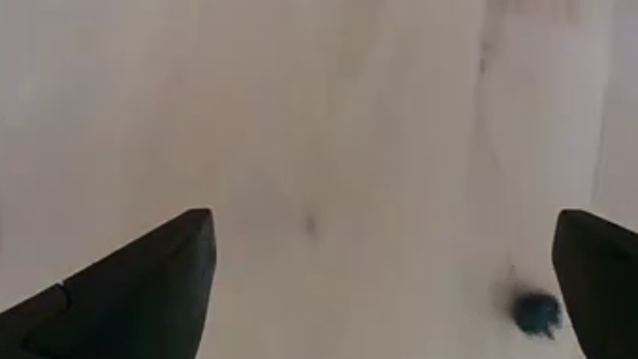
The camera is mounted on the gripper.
(1) please estimate depth for point [556, 14]
Use inches. Number only.
Solution: 7.9
(2) whats closer to the camera point [179, 335] or point [102, 72]
Solution: point [179, 335]
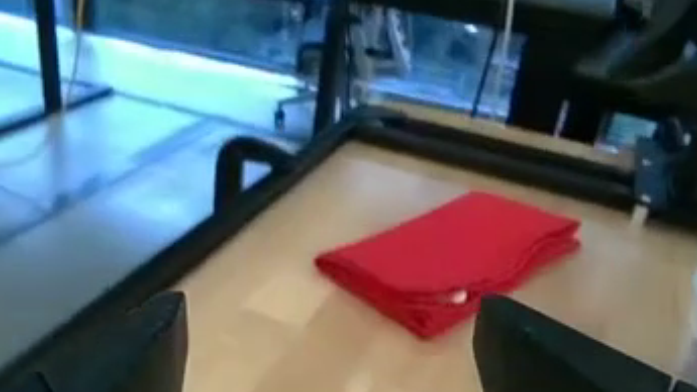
(3) please estimate depth for point [607, 112]
Use inches. Number only.
Solution: 38.5
(4) whats closer to the camera point [205, 154] or point [243, 269]
Solution: point [243, 269]
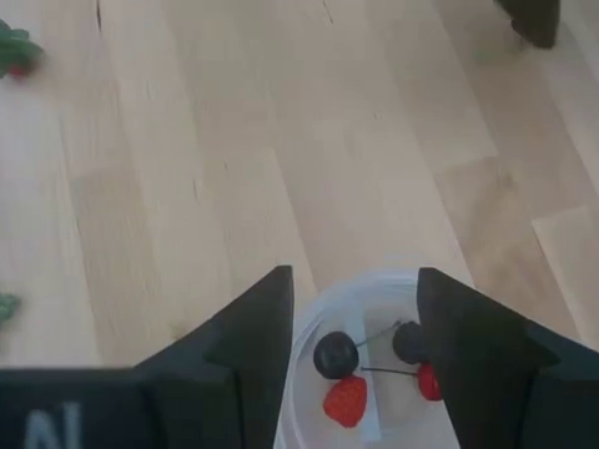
(5) please estimate depth for point [376, 408]
Use inches. Number only.
Solution: 9.1
(6) whats closer to the camera point [482, 291] or point [170, 154]
Solution: point [482, 291]
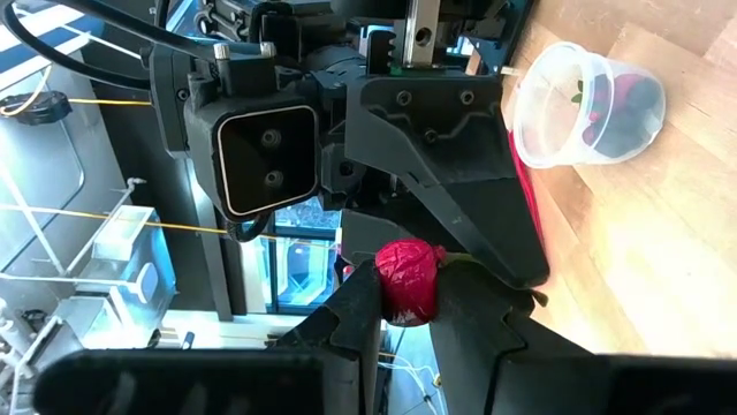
(7) please estimate depth for point [279, 240]
Use inches. Number only.
Solution: 160.5
(8) whats closer to the camera point [372, 277] or point [618, 352]
Solution: point [372, 277]
